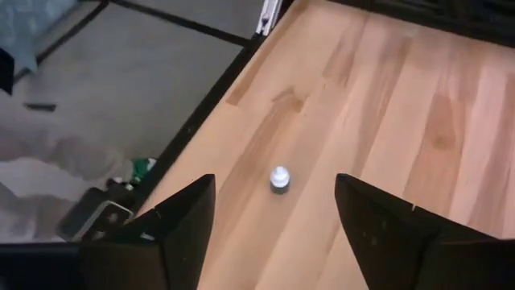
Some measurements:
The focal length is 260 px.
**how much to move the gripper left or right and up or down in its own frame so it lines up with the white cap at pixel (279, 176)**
Right: 0.4 in and down: 2.2 in

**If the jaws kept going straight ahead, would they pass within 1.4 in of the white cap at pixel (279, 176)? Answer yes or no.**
No

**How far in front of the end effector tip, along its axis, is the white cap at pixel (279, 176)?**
4.7 in

